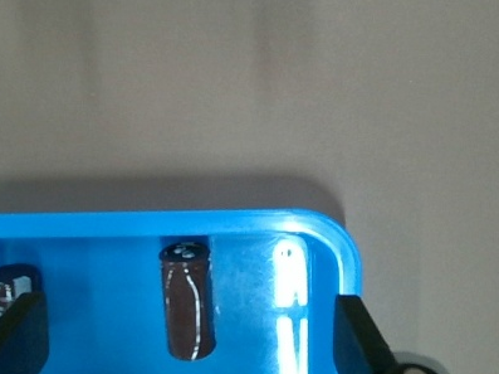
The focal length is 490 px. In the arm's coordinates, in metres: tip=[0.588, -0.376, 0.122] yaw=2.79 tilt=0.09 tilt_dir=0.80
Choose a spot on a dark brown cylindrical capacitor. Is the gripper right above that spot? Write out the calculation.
Dark brown cylindrical capacitor: pixel (185, 260)
Spot straight below the gripper: (209, 221)
Error right in the picture ≈ -0.014 m
Error up in the picture ≈ -0.024 m
Picture right, in the arm's axes = (cos(yaw), sin(yaw)) = (cos(2.79), sin(2.79)) = (-0.939, 0.344)
Picture up, in the arm's axes = (-sin(yaw), cos(yaw)) = (-0.344, -0.939)
Move = error right × picture right + error up × picture up = -0.014 × (-0.939, 0.344) + (-0.024) × (-0.344, -0.939) = (0.021, 0.018) m
Target = tip + move = (0.588, -0.376) + (0.021, 0.018) = (0.609, -0.358) m
Distance to move = √(0.021² + 0.018²) = 0.028 m
Lined up (within 0.02 m)? 0.028 ≥ 0.02, so no
